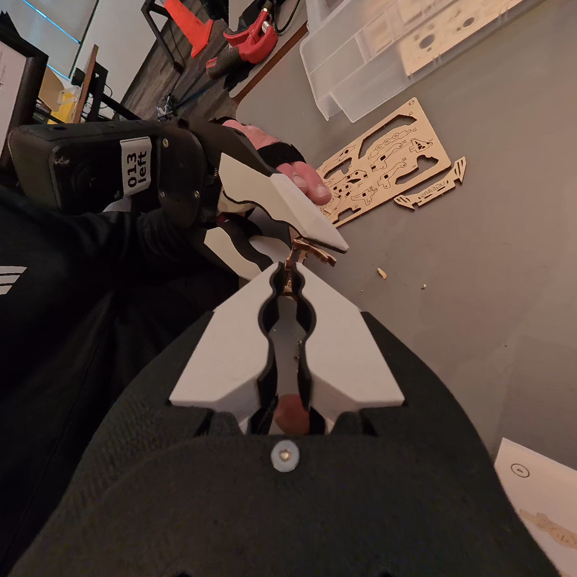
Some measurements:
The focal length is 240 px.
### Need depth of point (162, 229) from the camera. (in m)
0.336 m

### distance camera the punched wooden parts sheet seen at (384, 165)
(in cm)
23.7 cm

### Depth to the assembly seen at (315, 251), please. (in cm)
14.5 cm

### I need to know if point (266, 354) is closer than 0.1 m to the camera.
Yes

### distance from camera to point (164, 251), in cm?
34.5 cm

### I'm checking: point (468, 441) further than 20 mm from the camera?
Yes

